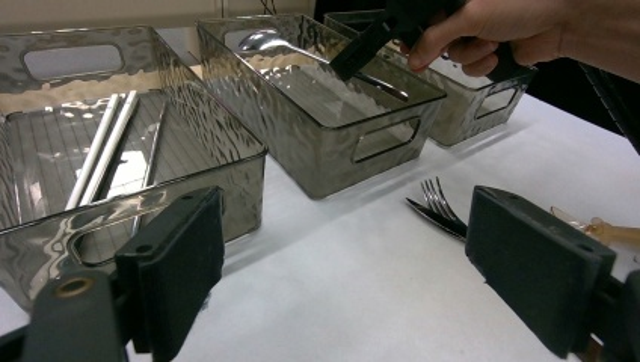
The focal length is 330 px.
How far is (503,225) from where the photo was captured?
82 millimetres

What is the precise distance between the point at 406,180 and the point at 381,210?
5.7 centimetres

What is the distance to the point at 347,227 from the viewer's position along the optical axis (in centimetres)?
27.5

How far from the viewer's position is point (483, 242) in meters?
0.09

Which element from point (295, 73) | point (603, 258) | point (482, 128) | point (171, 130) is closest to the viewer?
point (603, 258)

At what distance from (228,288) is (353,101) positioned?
0.962 feet

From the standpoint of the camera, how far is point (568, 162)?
40.0cm

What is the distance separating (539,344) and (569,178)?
0.778 ft

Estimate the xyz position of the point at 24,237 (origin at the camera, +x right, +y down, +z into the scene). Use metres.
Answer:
(-0.136, 0.026, 0.150)

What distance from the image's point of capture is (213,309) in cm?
20.7

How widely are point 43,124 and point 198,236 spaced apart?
349mm

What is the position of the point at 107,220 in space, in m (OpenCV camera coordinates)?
(-0.111, 0.021, 0.170)

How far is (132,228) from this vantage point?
0.785 feet

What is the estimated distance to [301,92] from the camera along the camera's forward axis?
0.44m

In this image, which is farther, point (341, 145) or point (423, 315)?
point (341, 145)

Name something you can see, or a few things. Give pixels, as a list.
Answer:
- spoon (264, 41)

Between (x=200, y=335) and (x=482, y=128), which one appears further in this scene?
(x=482, y=128)

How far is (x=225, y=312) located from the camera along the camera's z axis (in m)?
0.21
